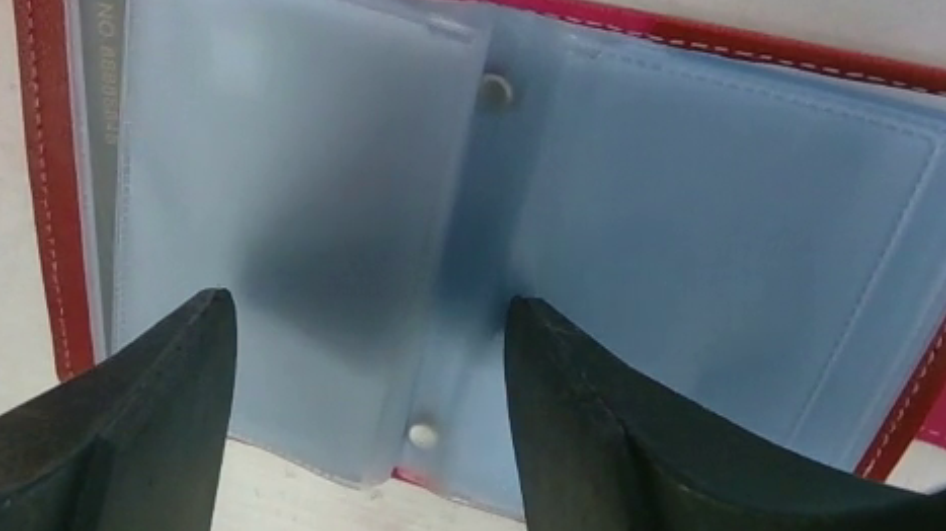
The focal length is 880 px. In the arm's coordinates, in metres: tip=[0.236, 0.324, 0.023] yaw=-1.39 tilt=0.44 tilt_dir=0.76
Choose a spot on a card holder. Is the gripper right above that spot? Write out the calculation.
Card holder: pixel (406, 157)
Spot straight below the gripper: (370, 300)
Gap right in the image ≈ 0.006 m
Gap up in the image ≈ 0.027 m
Image right, in the arm's axes = (cos(yaw), sin(yaw)) = (cos(-1.39), sin(-1.39)) = (0.180, -0.984)
Image up, in the arm's axes = (-sin(yaw), cos(yaw)) = (0.984, 0.180)
Move = gap right × image right + gap up × image up = 0.006 × (0.180, -0.984) + 0.027 × (0.984, 0.180) = (0.028, -0.001) m
Goal = tip + move = (0.236, 0.324) + (0.028, -0.001) = (0.264, 0.323) m
Distance to move = √(0.028² + (-0.001)²) = 0.028 m
Lined up (within 0.02 m)? 0.028 ≥ 0.02, so no
